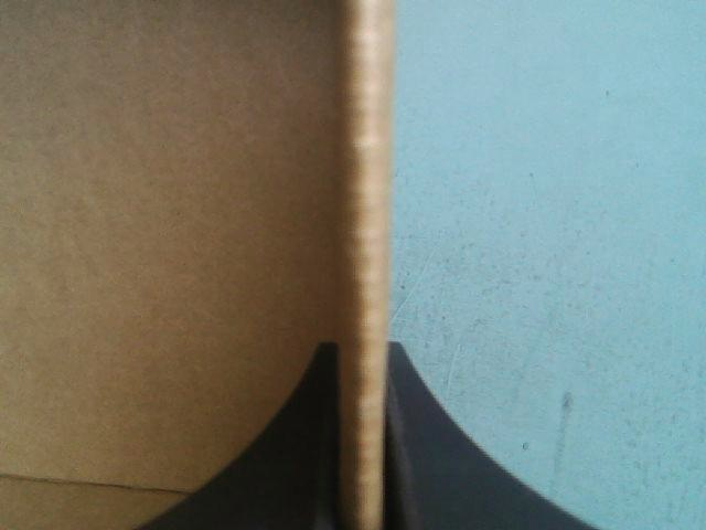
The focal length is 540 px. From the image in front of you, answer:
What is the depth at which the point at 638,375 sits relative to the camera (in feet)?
1.121

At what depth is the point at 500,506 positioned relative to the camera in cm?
6.4

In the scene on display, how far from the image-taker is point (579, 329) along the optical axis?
0.346 meters

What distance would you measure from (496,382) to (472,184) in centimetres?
12.7

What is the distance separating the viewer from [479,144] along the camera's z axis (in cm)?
37.0

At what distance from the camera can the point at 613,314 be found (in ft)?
1.150

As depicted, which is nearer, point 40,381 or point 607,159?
point 40,381

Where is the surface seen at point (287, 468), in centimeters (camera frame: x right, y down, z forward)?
(-0.9, 3.0, 7.3)

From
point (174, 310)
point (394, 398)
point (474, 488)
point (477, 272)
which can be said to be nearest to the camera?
point (474, 488)

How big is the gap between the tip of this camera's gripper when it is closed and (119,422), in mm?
97

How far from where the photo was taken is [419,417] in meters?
0.087

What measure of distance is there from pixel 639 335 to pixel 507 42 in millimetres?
217

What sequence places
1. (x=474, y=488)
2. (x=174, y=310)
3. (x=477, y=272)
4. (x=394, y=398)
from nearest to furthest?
(x=474, y=488), (x=394, y=398), (x=174, y=310), (x=477, y=272)

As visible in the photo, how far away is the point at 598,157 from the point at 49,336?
345 millimetres

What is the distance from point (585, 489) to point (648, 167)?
0.215 metres

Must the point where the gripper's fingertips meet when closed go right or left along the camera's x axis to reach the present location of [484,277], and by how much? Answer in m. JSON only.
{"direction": "right", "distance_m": 0.084}

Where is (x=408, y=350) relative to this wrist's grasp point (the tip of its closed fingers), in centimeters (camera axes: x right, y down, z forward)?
(3.3, 3.6, 21.0)

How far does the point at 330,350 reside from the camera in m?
0.114

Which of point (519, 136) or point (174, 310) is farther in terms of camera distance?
point (519, 136)

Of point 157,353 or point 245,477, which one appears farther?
point 157,353

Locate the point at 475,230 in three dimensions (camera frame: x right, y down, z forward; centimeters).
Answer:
(8.1, -0.6, 35.5)

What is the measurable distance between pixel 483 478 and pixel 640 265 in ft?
1.106

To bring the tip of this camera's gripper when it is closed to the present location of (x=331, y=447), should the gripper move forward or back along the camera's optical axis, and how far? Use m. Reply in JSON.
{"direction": "back", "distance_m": 0.042}

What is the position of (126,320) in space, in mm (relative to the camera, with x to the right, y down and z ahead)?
(-71, 26, 173)

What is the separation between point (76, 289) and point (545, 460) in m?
0.276

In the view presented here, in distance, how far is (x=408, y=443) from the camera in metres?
0.080

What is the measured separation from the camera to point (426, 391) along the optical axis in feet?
0.312
